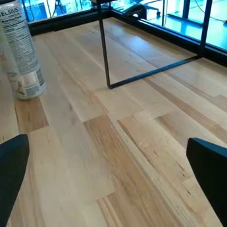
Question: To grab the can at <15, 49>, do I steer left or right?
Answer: Left.

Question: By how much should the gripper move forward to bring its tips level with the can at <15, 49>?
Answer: Approximately 23.4 centimetres.

